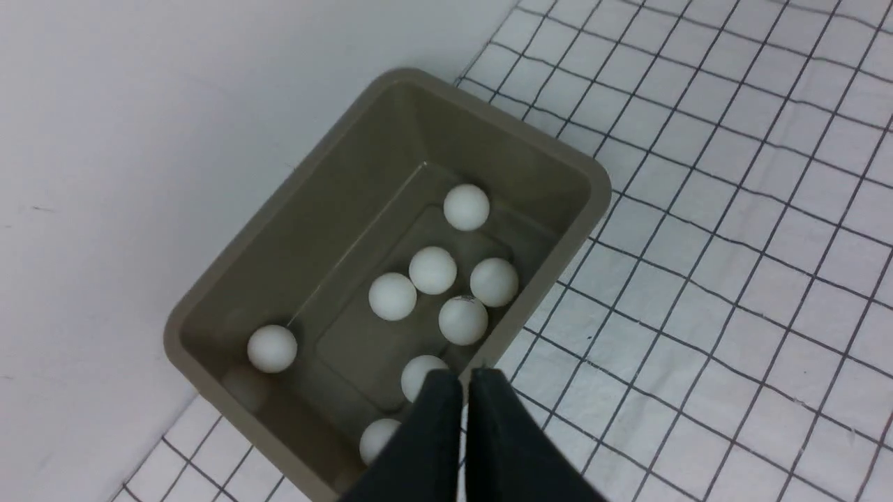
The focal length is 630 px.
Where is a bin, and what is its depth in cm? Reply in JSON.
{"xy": [210, 293], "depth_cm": 47.2}
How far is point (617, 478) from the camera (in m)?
0.448
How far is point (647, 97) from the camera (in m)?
0.563
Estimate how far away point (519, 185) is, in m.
0.518
